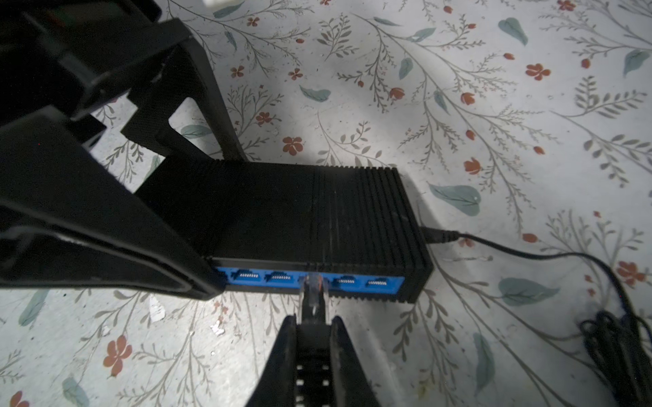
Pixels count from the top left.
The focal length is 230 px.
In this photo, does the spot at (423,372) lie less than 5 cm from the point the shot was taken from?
no
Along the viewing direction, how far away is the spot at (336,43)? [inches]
8.3
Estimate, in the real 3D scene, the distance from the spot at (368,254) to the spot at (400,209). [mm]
32
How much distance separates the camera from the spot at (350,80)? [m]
0.194
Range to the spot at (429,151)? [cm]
16.6
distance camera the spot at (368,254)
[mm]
95
